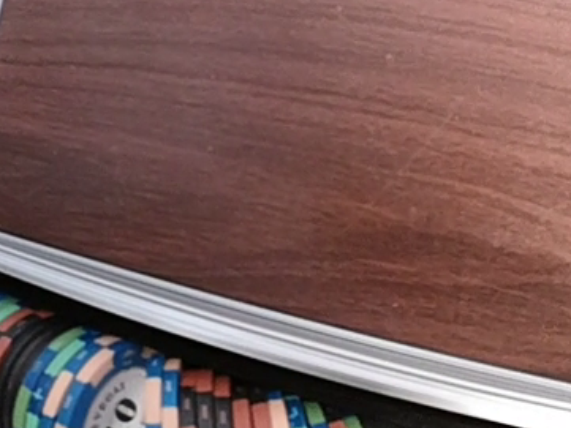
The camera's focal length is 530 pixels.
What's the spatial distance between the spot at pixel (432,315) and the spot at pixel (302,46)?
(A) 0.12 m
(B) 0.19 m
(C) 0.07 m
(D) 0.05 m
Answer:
(C)
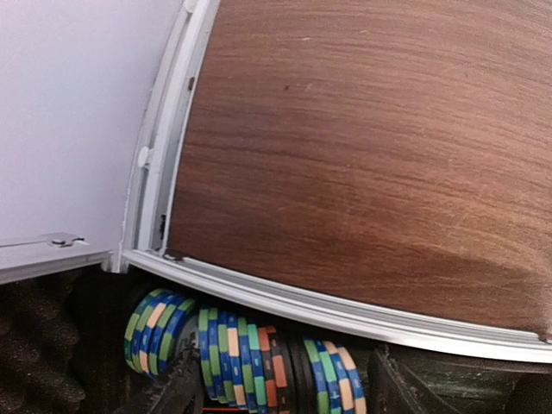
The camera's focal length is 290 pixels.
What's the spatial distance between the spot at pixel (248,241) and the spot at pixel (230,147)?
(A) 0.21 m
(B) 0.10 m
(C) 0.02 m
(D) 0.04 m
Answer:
(D)
